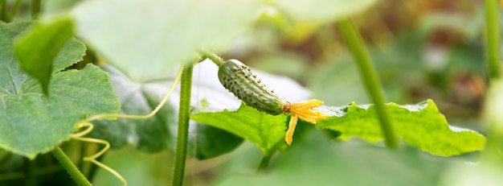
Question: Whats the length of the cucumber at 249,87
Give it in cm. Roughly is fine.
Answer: 4 centimeters or so.

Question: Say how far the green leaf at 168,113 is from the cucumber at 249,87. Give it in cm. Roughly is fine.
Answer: Around 15 centimeters.

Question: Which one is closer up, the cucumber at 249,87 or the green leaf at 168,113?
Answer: The cucumber is nearer.

